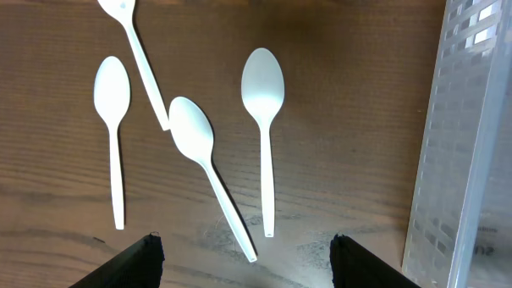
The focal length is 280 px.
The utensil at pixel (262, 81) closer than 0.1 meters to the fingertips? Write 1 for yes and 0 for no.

0

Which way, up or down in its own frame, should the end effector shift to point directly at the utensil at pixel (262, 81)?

up

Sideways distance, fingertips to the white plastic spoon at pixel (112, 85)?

left by 124 millimeters

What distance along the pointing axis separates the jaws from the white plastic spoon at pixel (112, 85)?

191 millimeters

